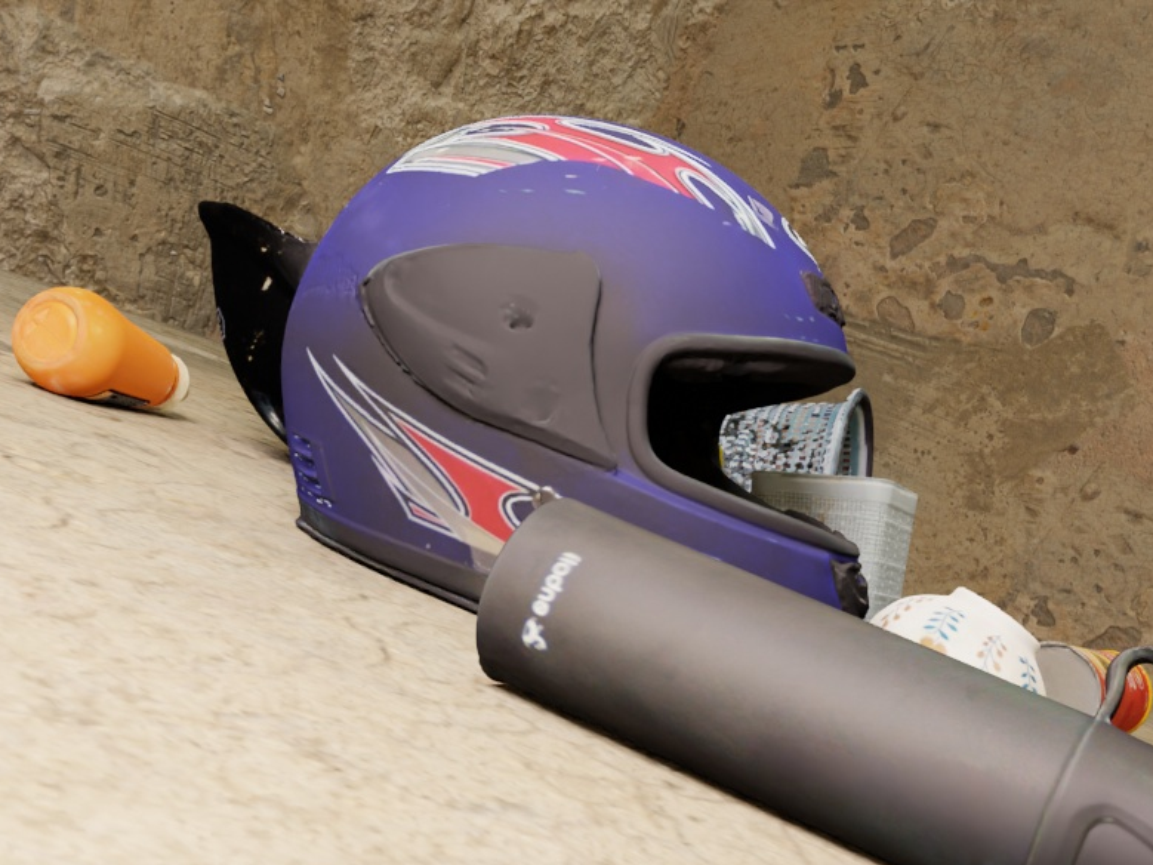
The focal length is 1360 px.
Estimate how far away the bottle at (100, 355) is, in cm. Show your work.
Edges: (11, 328), (188, 372)
True span ≈ 11.9 cm
Apparent span = √((188 − 11)² + (372 − 328)²) = 182 px
Distance = focal length × true span ÷ apparent span = 1360 × 11.9 ÷ 182 = 88.9 cm
